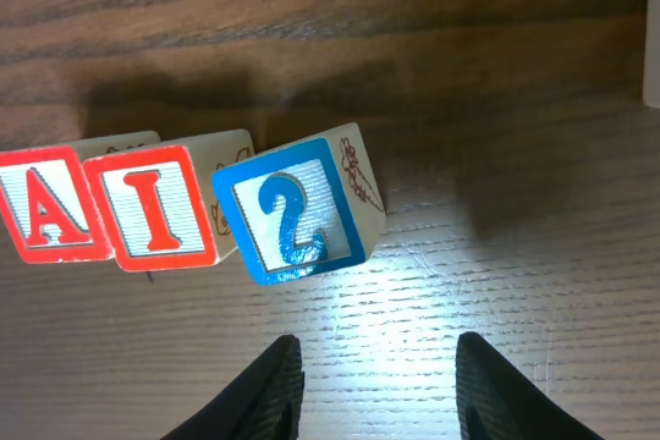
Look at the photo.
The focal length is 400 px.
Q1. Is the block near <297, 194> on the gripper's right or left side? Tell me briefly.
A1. Left, as far as I can tell.

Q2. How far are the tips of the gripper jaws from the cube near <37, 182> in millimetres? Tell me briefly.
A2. 94 mm.

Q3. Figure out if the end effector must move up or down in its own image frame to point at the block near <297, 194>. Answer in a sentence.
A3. Go up.

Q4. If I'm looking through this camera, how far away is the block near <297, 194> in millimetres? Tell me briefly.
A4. Around 85 mm.

